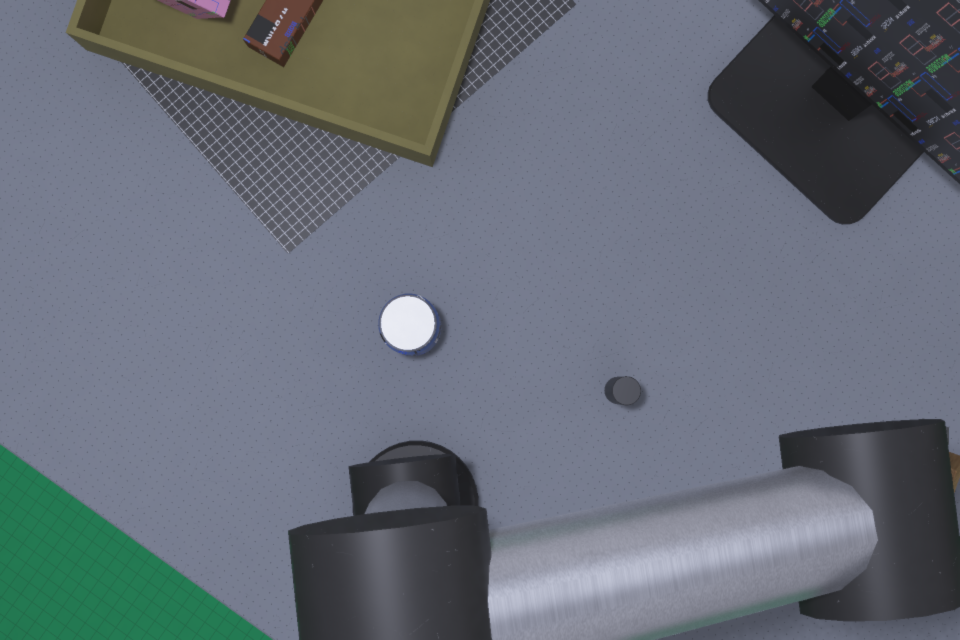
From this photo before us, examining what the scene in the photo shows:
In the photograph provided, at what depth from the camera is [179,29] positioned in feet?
4.87

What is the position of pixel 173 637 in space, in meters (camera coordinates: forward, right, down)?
(2.203, -0.497, 0.515)

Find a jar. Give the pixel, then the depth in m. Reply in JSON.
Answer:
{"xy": [409, 324], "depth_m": 1.370}

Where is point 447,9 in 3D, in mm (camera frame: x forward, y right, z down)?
(1484, -36, -339)

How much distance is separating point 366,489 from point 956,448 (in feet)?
2.15

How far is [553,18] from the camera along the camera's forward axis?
148.5 cm

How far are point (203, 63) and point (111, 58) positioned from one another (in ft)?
0.33

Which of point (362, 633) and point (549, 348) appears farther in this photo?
point (549, 348)

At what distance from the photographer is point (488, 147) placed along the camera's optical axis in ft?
4.85

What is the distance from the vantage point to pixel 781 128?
147.0 cm

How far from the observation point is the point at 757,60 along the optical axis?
147.4cm

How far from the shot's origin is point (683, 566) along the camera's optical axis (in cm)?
72.8

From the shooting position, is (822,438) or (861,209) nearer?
(822,438)

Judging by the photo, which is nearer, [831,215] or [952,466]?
[952,466]

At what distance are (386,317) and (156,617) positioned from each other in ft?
3.47

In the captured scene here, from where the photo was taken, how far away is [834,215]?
1.47 metres

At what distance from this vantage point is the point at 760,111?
1471 millimetres

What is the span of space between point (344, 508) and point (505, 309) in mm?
276
